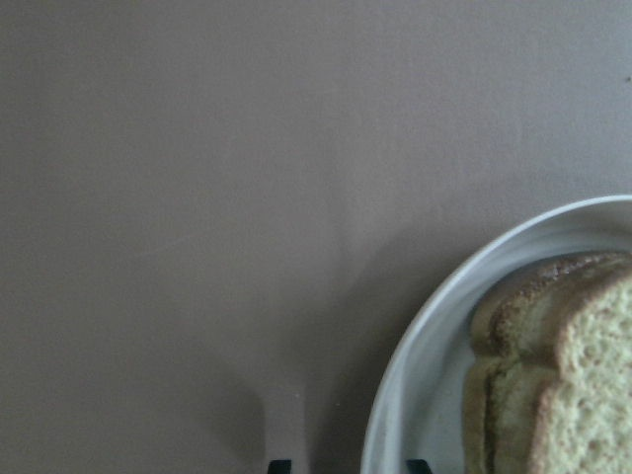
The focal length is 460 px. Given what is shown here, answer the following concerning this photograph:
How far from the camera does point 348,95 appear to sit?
0.560 feet

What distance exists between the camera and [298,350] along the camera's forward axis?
0.169 m

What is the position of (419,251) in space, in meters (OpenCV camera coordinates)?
(0.039, 0.004, 0.176)

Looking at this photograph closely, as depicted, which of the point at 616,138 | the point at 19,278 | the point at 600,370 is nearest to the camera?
the point at 600,370

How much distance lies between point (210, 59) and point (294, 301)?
91 mm

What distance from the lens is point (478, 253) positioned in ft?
0.590

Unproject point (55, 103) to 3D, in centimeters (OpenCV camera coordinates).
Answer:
(-8.7, -4.6, 15.3)

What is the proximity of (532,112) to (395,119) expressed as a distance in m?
0.058

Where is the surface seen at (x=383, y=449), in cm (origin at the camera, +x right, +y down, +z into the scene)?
(2.5, 7.7, 16.9)

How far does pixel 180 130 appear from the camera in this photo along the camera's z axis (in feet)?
0.525

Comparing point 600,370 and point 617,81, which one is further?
point 617,81

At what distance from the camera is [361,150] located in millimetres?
172

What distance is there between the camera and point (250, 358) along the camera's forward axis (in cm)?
16.6

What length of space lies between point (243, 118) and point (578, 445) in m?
0.148

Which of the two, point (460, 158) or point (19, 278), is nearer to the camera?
point (19, 278)

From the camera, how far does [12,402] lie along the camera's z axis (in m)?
0.152

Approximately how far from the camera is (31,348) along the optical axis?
0.153m

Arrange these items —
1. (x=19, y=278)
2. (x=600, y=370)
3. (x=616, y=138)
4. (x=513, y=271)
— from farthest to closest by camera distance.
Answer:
(x=616, y=138)
(x=513, y=271)
(x=19, y=278)
(x=600, y=370)

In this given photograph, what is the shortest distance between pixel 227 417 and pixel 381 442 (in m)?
0.057

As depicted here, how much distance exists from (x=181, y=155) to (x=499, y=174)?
122 millimetres

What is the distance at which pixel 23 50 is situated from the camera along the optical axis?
15.1cm

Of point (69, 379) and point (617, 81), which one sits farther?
point (617, 81)

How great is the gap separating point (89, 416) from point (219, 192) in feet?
0.291
